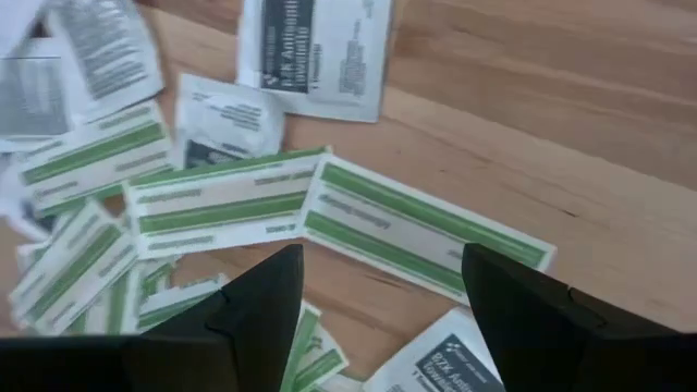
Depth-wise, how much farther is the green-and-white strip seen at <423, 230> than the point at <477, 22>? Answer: Roughly 0.8 inches
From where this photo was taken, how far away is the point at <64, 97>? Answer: Roughly 6.3 inches
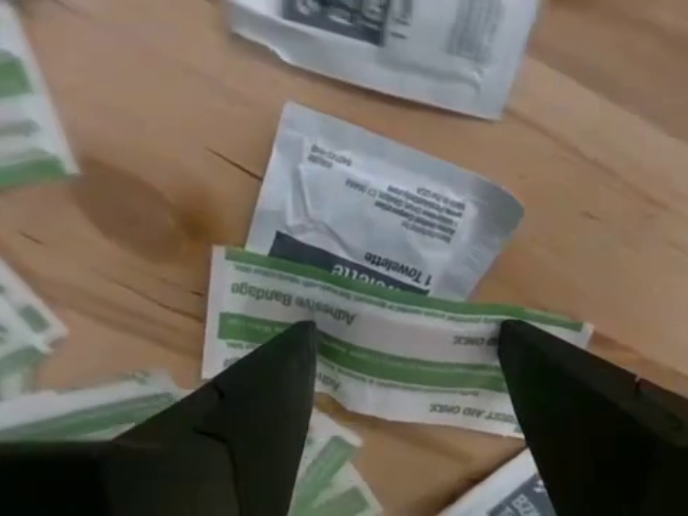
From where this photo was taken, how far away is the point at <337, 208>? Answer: Roughly 3.9 inches
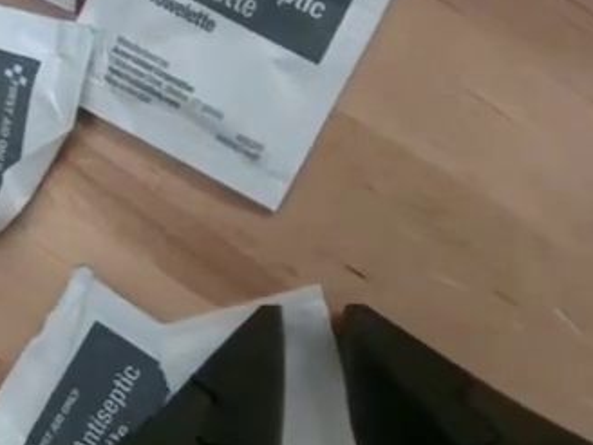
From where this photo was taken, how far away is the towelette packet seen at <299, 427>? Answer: Roughly 4.3 inches
